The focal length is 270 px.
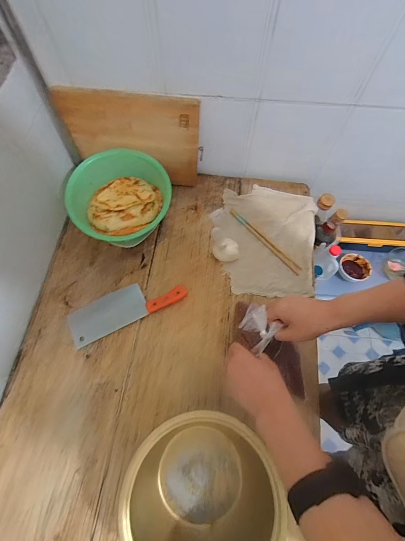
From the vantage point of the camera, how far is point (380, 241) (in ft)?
2.890

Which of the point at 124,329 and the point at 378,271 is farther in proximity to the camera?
the point at 378,271

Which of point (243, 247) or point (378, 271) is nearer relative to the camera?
point (243, 247)

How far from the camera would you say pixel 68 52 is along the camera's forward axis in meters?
0.534

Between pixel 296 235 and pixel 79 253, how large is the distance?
0.548m

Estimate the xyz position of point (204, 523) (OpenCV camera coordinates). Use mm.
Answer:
(3, 441, 480)

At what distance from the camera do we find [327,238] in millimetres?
750

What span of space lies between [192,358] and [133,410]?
0.500 ft

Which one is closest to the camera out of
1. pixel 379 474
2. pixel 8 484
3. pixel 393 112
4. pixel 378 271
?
pixel 379 474

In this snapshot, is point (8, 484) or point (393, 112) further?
point (393, 112)

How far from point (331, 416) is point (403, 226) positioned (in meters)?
0.644

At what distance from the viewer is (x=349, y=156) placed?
730mm

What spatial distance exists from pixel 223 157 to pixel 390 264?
66.0 centimetres

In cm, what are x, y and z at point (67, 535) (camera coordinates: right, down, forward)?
(-23.2, 45.5, 47.1)

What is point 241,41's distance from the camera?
495 mm

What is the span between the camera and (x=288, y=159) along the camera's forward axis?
760 millimetres

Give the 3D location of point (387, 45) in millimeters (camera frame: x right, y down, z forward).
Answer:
(317, -384, 470)

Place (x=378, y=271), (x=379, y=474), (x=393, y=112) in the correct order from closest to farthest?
(x=379, y=474)
(x=393, y=112)
(x=378, y=271)

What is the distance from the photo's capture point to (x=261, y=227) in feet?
2.353

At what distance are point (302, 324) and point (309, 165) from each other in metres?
0.529

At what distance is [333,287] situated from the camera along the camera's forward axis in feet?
2.981

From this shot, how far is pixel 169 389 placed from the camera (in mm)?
560

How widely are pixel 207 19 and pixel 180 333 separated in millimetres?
586
